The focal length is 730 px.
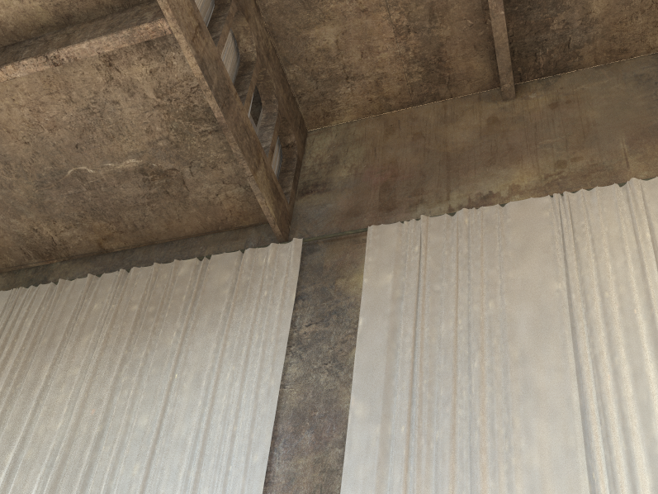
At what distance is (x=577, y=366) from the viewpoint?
7.79m

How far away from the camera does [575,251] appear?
29.3 ft

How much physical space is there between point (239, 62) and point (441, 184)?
350cm

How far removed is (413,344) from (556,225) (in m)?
2.45

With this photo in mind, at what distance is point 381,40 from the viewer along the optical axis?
11.7 m

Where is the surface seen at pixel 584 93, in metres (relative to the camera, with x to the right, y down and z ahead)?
(3.77, -2.21, 11.26)

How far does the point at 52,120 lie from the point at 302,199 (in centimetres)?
377

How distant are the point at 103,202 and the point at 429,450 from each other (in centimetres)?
669

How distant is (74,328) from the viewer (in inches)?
428

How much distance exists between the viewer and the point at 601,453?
6981 mm

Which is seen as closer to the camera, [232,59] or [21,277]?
[232,59]

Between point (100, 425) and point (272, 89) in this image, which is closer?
point (100, 425)

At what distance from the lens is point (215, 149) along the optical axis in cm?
1059

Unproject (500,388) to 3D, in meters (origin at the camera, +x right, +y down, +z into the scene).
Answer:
(1.89, 1.55, 7.86)

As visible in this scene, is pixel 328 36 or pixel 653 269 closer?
pixel 653 269

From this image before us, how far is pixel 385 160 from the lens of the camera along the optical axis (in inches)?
459

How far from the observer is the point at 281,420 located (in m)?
8.67

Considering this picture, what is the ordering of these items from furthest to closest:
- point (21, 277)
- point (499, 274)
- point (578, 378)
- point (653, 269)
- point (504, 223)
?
point (21, 277) > point (504, 223) > point (499, 274) > point (653, 269) > point (578, 378)

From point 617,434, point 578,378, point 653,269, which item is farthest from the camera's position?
point 653,269

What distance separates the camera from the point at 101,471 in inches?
345

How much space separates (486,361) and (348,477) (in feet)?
6.77

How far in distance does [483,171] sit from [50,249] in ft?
23.7

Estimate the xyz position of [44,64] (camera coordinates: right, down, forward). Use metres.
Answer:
(-3.46, -2.19, 9.25)
